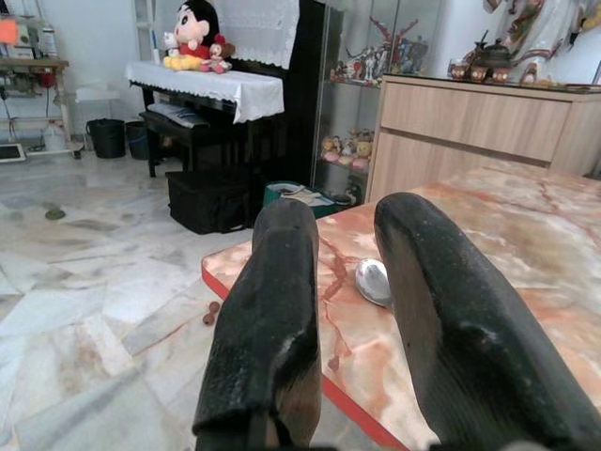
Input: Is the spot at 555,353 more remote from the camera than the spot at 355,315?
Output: nope
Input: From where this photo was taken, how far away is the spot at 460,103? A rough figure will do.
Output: 42 in
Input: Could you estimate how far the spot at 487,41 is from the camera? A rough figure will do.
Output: 55 in
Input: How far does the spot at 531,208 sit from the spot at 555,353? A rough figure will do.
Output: 28 in
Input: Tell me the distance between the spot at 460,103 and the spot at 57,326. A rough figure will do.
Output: 57 in
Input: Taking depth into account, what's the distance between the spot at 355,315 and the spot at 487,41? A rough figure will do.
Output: 58 in
